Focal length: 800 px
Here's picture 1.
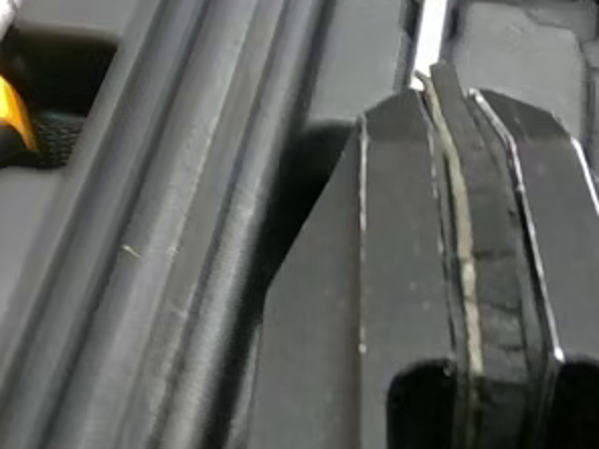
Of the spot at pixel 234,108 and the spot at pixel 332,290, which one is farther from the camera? spot at pixel 234,108
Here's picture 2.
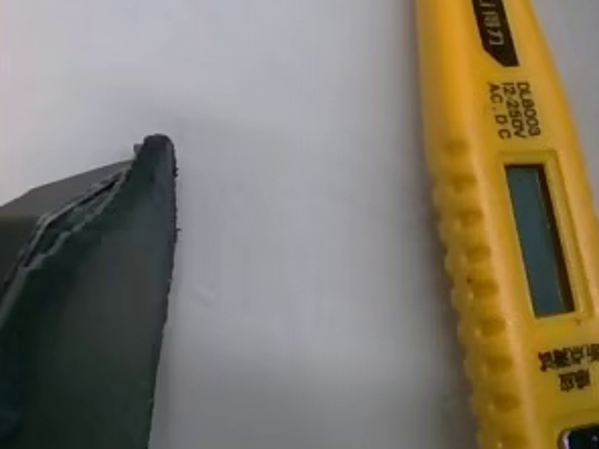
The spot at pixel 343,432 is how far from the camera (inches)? 3.8
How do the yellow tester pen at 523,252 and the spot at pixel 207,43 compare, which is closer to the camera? yellow tester pen at 523,252
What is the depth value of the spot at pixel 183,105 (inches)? 4.2
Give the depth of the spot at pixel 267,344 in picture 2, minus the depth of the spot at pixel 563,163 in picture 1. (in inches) 1.3
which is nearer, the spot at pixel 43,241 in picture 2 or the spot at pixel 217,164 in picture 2 spot at pixel 43,241 in picture 2
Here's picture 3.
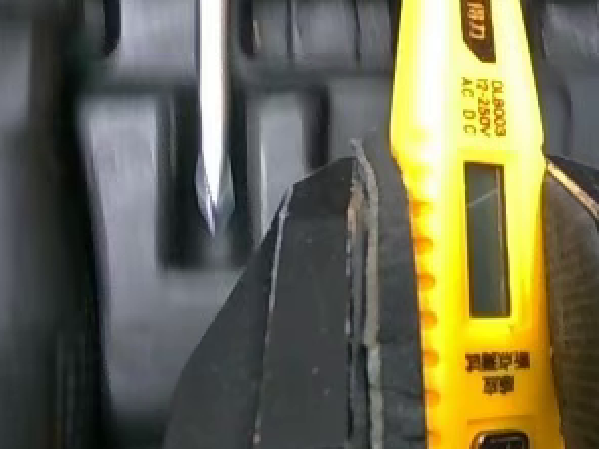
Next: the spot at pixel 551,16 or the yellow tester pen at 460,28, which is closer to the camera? yellow tester pen at 460,28
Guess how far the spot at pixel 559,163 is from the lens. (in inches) 3.6
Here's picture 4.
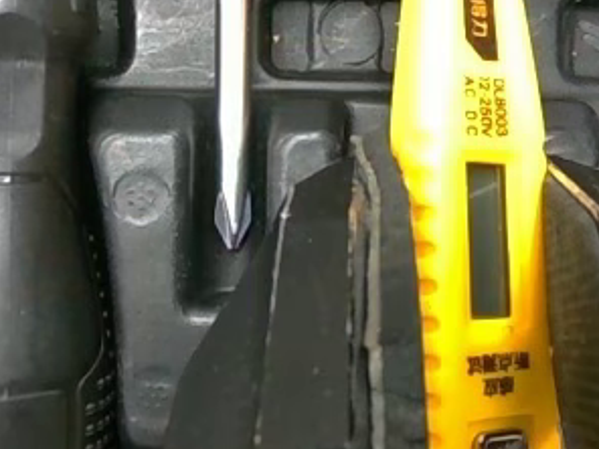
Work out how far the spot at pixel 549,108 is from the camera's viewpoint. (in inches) 4.1
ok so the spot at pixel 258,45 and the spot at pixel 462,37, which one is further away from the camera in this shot spot at pixel 258,45
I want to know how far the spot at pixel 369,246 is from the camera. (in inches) 3.0
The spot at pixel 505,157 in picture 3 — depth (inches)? 3.5
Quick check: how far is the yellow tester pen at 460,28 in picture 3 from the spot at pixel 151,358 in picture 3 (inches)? 2.2
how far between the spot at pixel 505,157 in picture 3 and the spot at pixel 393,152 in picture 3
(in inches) 0.5
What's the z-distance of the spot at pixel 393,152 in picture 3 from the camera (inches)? 3.6
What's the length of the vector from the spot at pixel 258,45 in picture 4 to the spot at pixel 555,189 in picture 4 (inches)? 1.9
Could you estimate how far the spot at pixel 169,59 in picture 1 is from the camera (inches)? 4.3
